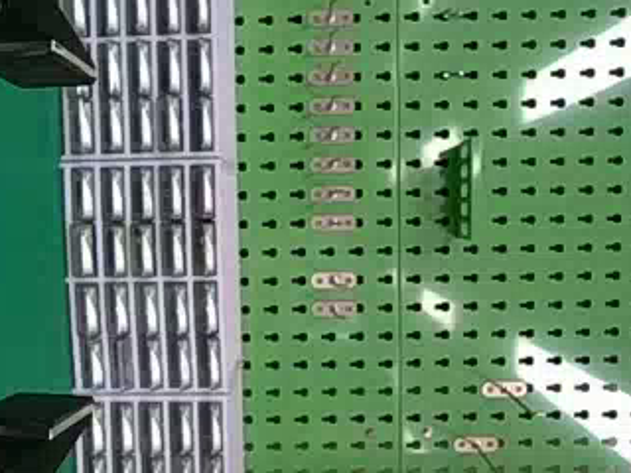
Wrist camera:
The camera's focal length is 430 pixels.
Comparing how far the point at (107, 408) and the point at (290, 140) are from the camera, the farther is the point at (290, 140).
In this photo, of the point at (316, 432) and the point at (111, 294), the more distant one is the point at (316, 432).
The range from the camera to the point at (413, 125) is 73.5 cm.
